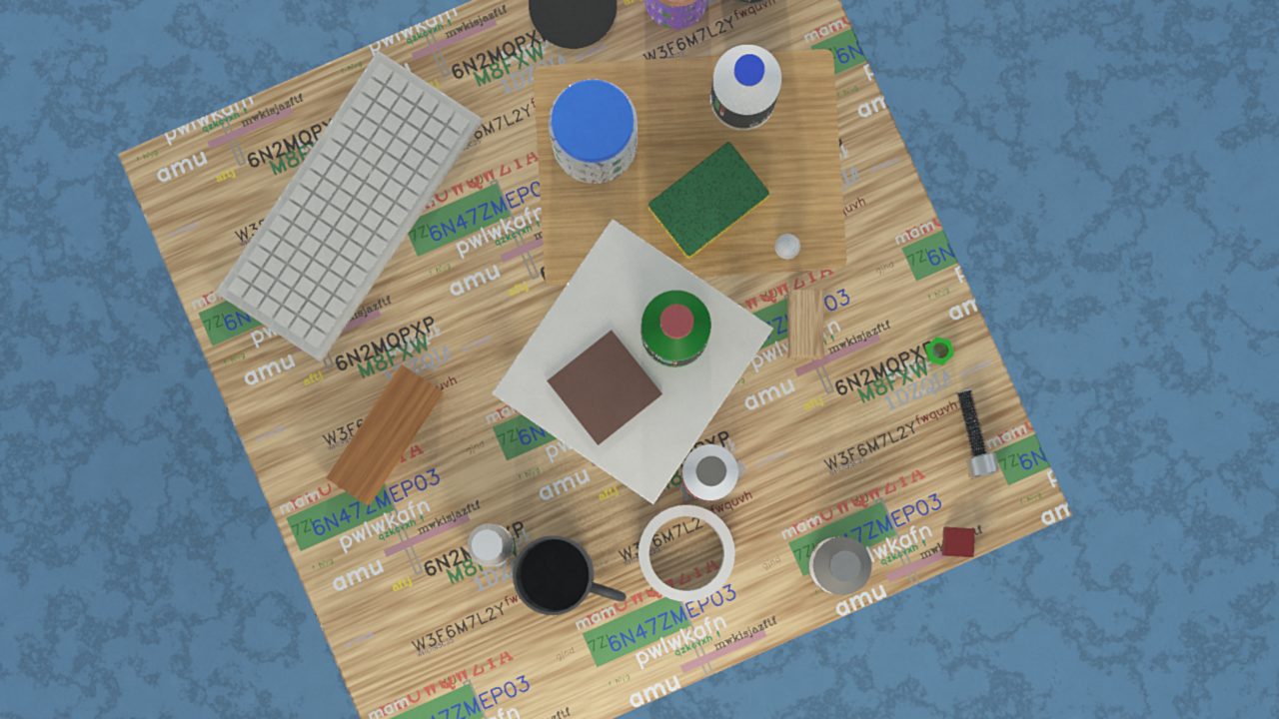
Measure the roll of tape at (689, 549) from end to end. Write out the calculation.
Physical size ≈ 9.5 cm
Endpoints: (653, 586), (720, 519)
Size in the image = √((720 - 653)² + (586 - 519)²) = 95 px
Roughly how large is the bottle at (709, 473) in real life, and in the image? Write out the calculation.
Physical size ≈ 5.5 cm
Endpoints: (709, 444), (709, 500)
Size in the image = 500 - 444 = 56 px
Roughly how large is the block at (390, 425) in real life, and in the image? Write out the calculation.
Physical size ≈ 13.7 cm
Endpoints: (347, 491), (422, 378)
Size in the image = √((422 - 347)² + (491 - 378)²) = 136 px
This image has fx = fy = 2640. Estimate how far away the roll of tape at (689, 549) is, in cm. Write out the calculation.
Distance from the camera = focal length · physical size / size in the image = 2640 · 9.5 / 95 = 264.0 cm
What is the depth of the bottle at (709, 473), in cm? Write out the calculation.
Distance from the camera = focal length · physical size / size in the image = 2640 · 5.5 / 56 = 259.3 cm
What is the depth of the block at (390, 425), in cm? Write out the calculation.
Distance from the camera = focal length · physical size / size in the image = 2640 · 13.7 / 136 = 265.9 cm
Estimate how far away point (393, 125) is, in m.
2.72
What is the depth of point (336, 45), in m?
3.35
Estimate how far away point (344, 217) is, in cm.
271.6
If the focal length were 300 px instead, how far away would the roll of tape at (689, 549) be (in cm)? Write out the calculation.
Distance from the camera = focal length · physical size / size in the image = 300 · 9.5 / 95 = 30.0 cm
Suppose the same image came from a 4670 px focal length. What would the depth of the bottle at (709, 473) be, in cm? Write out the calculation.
Distance from the camera = focal length · physical size / size in the image = 4670 · 5.5 / 56 = 458.7 cm
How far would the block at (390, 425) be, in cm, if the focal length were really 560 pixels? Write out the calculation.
Distance from the camera = focal length · physical size / size in the image = 560 · 13.7 / 136 = 56.4 cm
